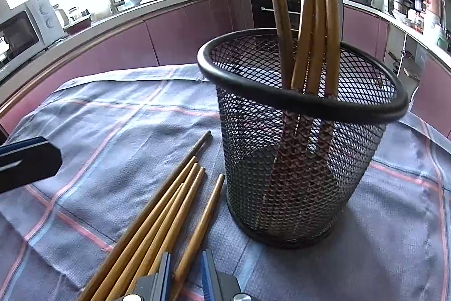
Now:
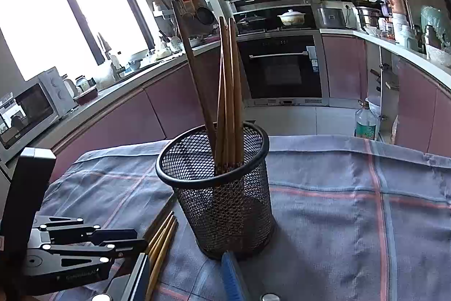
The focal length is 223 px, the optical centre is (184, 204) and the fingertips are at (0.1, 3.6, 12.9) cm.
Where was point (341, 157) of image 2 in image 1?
[402, 130]
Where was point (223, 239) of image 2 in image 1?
[288, 214]
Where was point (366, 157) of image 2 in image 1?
[424, 140]
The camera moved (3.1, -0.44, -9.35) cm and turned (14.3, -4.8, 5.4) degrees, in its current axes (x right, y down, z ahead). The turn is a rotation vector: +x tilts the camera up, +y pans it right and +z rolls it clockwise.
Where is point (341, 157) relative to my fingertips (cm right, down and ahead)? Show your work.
Match in image 1: (402, 130)
Lens distortion: too large to triangulate
Depth by eye: about 22.8 cm
Right of the camera: about 20.0 cm
Down from the camera: about -6.0 cm
From the fingertips = (right, down, depth) - fingertips = (20.0, -6.0, 22.8) - (0.1, 3.6, 12.9) = (19.9, -9.6, 9.9) cm
Would closing now pinch that exact spot? no
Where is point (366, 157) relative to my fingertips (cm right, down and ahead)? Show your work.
Match in image 1: (424, 140)
Lens distortion: too large to triangulate
Depth by eye: about 20.9 cm
Right of the camera: about 23.2 cm
Down from the camera: about -6.0 cm
From the fingertips = (right, down, depth) - fingertips = (23.2, -6.0, 20.9) - (0.1, 3.6, 12.9) = (23.1, -9.6, 8.0) cm
Would closing now pinch that exact spot? no
